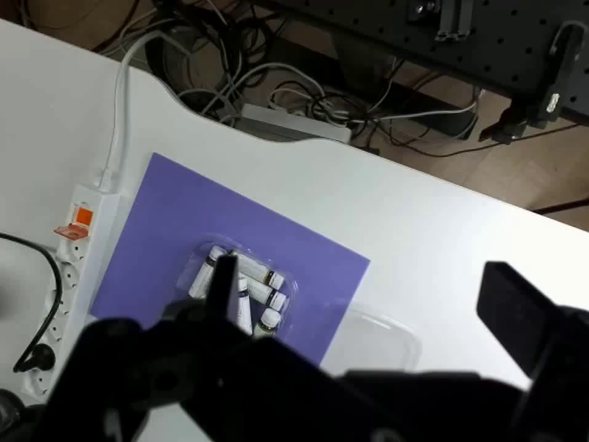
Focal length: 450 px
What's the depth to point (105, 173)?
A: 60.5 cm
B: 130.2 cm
A
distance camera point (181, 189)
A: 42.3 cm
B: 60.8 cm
B
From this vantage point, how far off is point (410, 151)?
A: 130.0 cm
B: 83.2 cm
A
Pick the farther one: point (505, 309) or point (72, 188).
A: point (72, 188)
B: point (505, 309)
A
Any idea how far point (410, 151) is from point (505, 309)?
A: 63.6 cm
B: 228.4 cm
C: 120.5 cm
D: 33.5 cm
C
